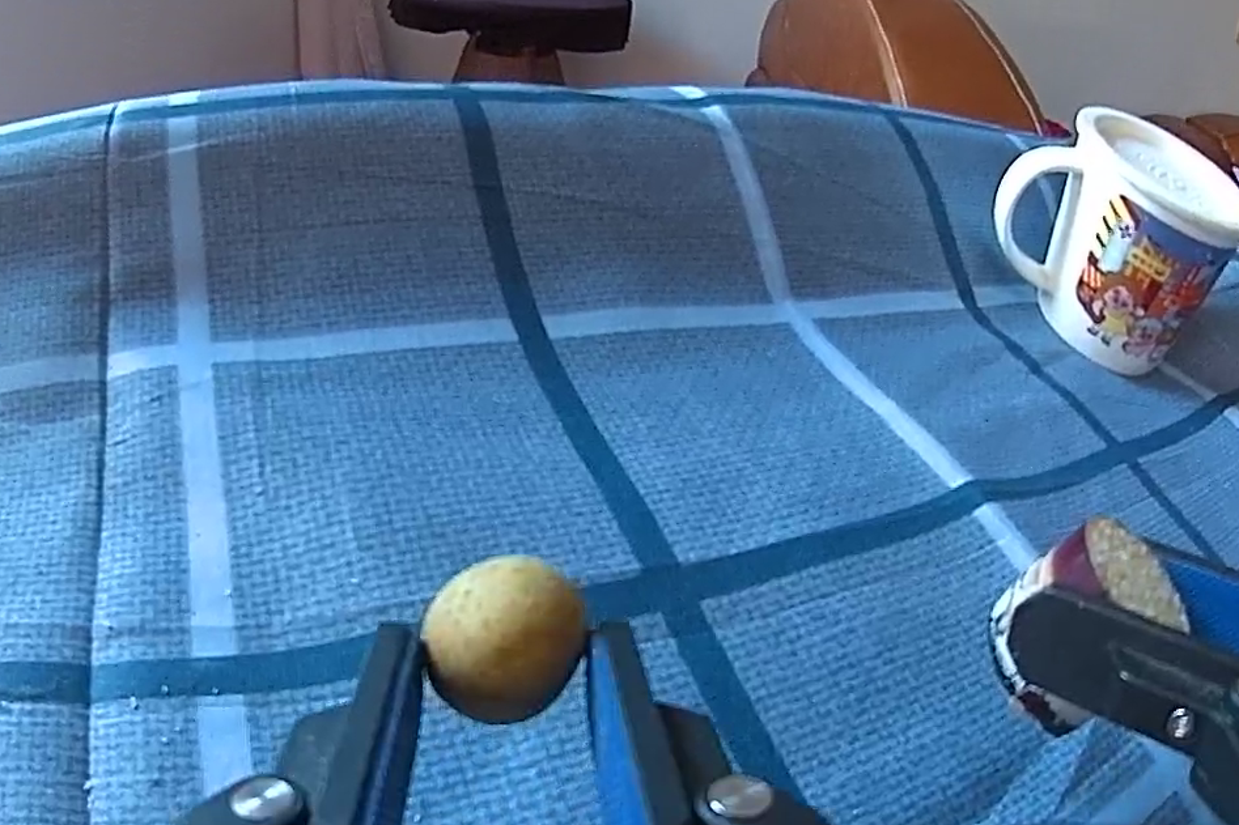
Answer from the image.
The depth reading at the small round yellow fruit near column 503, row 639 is eleven centimetres.
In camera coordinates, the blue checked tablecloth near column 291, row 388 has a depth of twenty-two centimetres.
